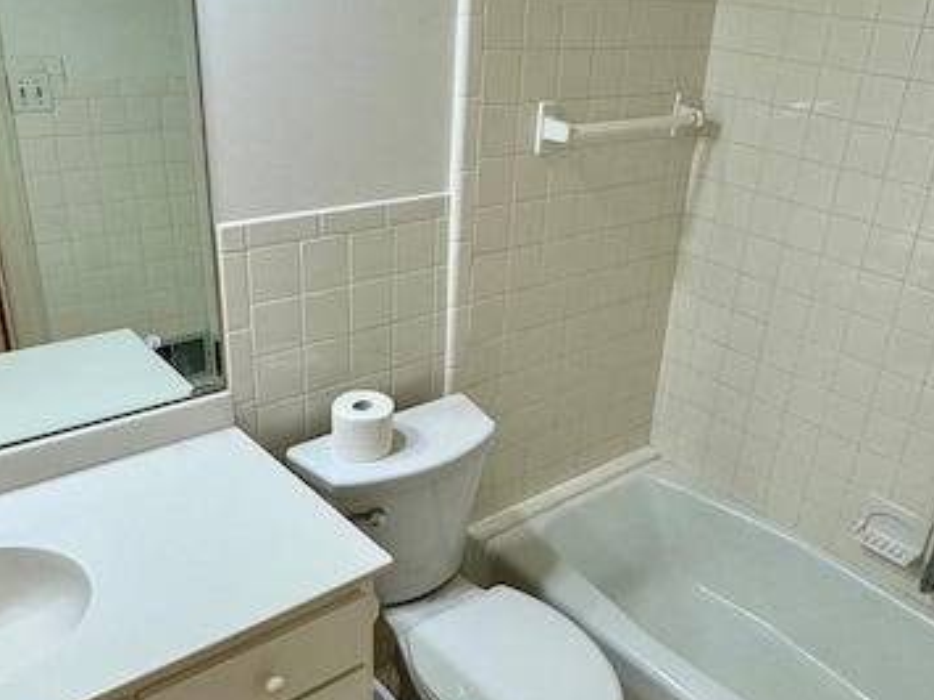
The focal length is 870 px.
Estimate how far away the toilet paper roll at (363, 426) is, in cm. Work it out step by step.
Edges: (363, 389), (363, 463)
Real span ≈ 13.1 cm
Span in pixels = 463 - 389 = 74 px
Depth = focal length * real span / span in pixels = 870 * 13.1 / 74 = 154.0 cm
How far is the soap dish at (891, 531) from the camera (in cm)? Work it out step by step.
Edges: (859, 520), (925, 552)
Real span ≈ 16.6 cm
Span in pixels = sqrt((925 - 859)^2 + (552 - 520)^2) = 73 px
Depth = focal length * real span / span in pixels = 870 * 16.6 / 73 = 197.8 cm
